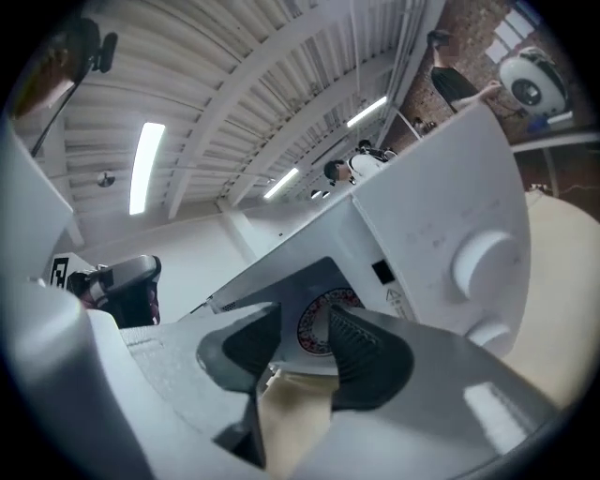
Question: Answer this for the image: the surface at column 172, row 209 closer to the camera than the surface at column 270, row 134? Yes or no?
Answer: Yes.

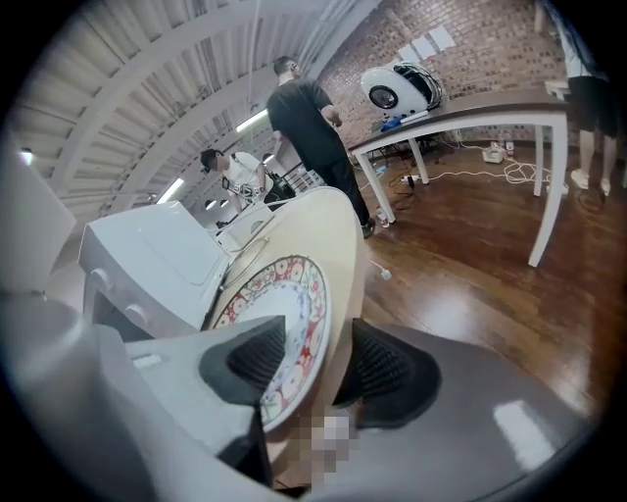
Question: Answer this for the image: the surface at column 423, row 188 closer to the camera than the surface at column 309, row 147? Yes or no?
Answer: No.

